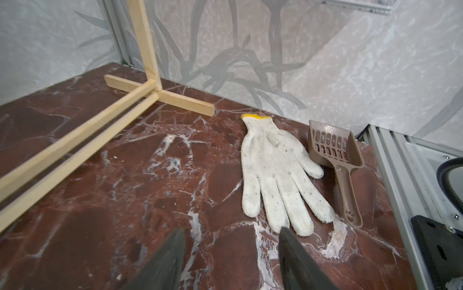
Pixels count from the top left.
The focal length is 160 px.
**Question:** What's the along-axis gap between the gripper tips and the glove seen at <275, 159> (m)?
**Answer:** Roughly 0.179 metres

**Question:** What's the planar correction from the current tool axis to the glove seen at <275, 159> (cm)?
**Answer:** Right by 7.8 centimetres; down by 6.2 centimetres

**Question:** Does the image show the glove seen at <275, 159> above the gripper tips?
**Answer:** Yes

